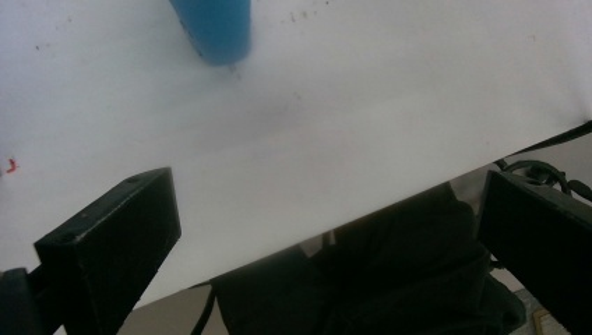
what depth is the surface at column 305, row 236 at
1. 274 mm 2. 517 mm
1
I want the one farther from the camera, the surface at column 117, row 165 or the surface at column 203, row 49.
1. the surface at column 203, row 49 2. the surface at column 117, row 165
2
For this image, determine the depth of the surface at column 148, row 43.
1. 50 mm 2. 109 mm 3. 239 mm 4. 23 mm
3
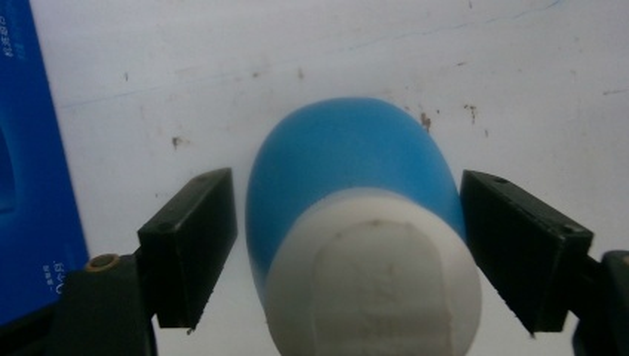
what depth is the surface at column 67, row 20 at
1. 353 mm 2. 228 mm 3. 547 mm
2
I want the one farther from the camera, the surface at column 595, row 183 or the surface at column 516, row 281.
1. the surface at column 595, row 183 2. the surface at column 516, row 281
1
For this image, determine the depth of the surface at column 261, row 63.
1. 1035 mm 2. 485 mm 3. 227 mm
3
